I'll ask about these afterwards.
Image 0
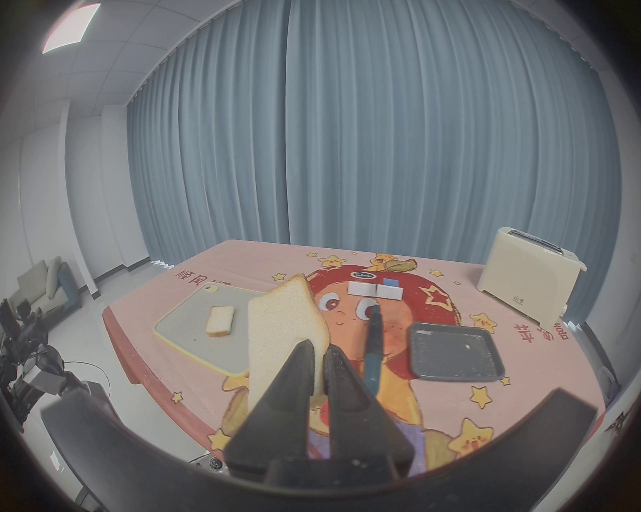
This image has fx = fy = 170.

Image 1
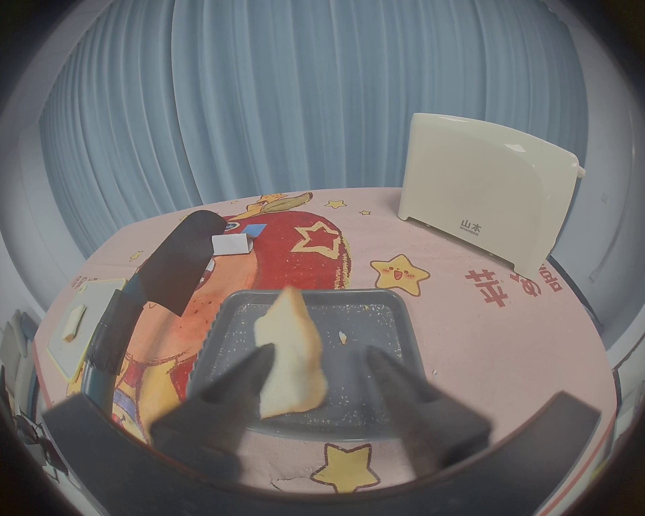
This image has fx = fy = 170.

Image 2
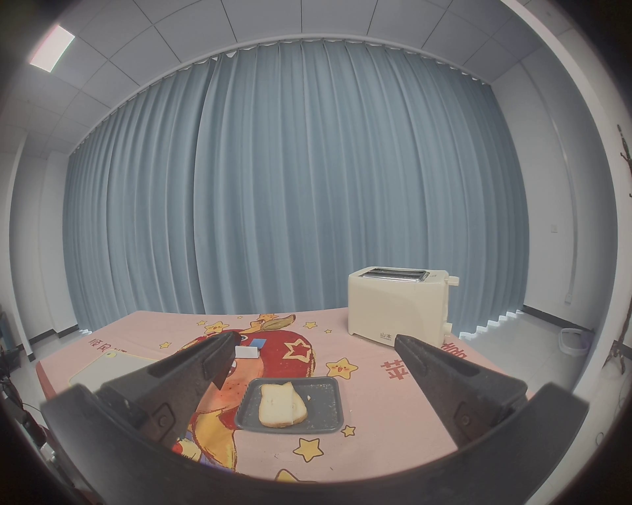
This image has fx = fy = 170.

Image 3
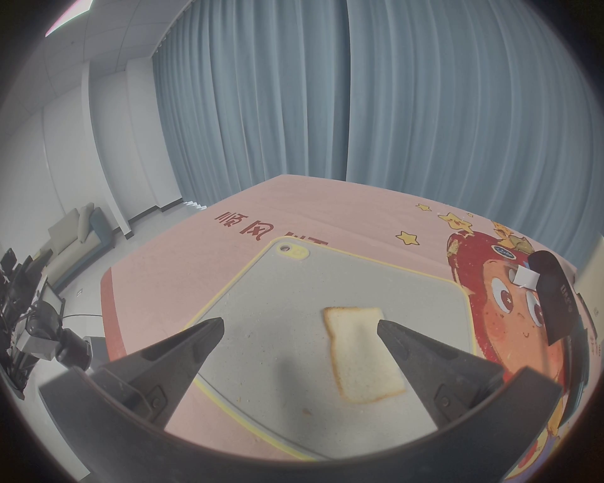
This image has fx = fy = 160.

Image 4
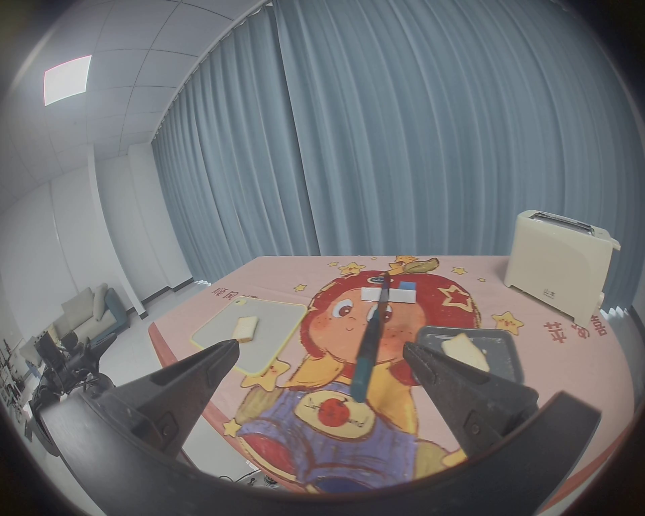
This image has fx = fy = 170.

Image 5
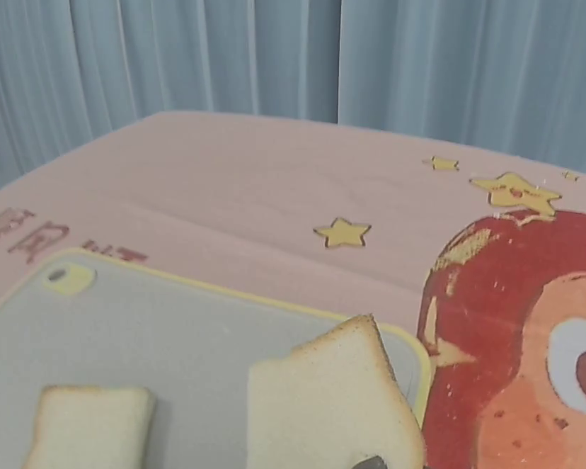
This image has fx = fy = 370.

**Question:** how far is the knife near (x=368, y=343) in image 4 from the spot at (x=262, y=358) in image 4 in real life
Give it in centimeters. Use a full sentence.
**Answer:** The distance separating the spot at (x=262, y=358) in image 4 and the knife near (x=368, y=343) in image 4 is roughly 19.0 centimetres.

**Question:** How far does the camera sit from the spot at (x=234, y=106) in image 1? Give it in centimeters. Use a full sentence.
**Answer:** From the lens, the spot at (x=234, y=106) in image 1 is about 62.8 centimetres away.

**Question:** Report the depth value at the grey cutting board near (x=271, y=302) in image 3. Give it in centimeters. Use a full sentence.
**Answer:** The distance between the lens and the grey cutting board near (x=271, y=302) in image 3 is 15.2 centimetres.

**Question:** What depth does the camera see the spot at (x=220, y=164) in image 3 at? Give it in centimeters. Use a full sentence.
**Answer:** The z-distance from the camera to the spot at (x=220, y=164) in image 3 is 149.7 centimetres.

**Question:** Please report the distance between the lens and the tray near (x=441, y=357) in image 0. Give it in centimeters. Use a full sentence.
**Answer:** Seen from the camera, the tray near (x=441, y=357) in image 0 lies at a depth of 20.4 centimetres.

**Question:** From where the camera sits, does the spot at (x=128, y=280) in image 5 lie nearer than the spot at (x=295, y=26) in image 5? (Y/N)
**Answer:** Y

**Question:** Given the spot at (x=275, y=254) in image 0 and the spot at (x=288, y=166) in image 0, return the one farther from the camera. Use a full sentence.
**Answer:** Comparing the spot at (x=275, y=254) in image 0 with the spot at (x=288, y=166) in image 0, the object at greater depth is the spot at (x=288, y=166) in image 0.

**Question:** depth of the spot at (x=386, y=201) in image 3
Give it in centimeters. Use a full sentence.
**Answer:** The spot at (x=386, y=201) in image 3 lies at roughly 33.7 centimetres from the camera.

